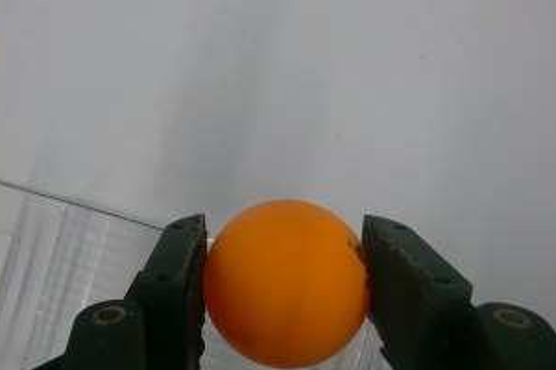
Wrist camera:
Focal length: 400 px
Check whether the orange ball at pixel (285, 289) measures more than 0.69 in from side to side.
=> yes
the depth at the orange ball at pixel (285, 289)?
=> approximately 0.075 m
